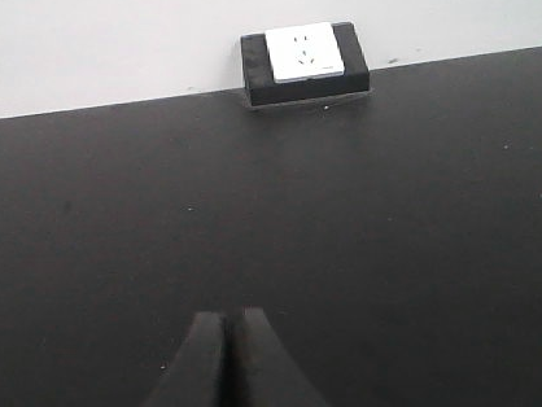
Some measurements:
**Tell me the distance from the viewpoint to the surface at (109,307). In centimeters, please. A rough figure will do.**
The camera is 42 centimeters from the surface at (109,307).

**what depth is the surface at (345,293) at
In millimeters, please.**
About 422 millimeters.

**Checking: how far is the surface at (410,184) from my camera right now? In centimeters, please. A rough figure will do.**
It's roughly 55 centimeters from the lens.

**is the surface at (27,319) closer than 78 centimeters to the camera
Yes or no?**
yes

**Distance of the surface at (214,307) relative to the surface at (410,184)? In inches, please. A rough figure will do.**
approx 9 inches

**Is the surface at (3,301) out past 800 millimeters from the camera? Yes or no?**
no

